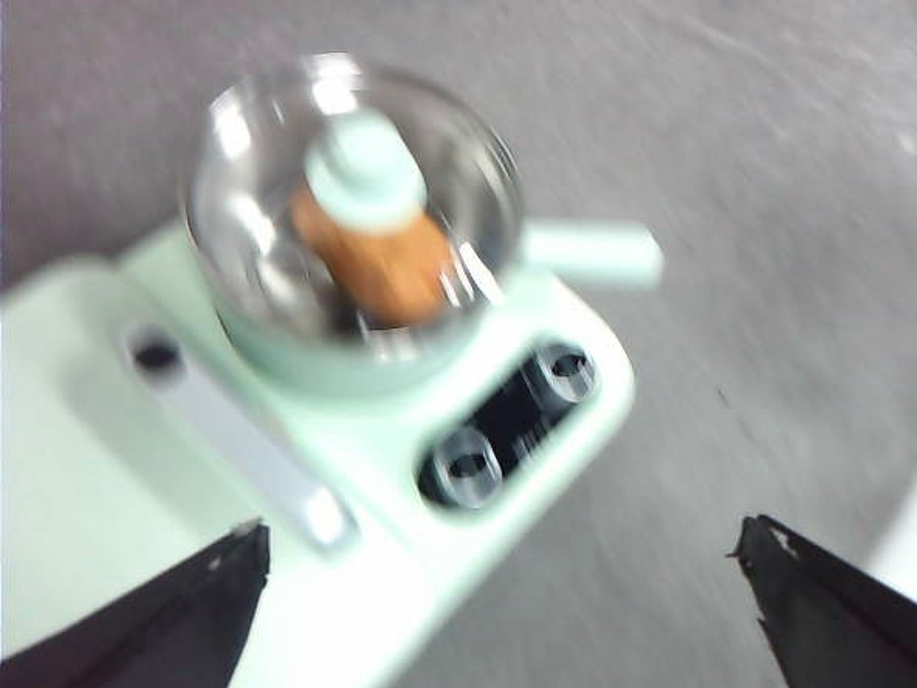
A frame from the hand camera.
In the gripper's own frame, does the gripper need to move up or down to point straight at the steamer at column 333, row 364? down
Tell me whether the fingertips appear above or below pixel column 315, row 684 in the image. above
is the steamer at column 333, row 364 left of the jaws yep
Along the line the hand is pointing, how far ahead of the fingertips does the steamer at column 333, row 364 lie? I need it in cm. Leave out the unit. 19.2
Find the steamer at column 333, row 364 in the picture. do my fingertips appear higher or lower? lower
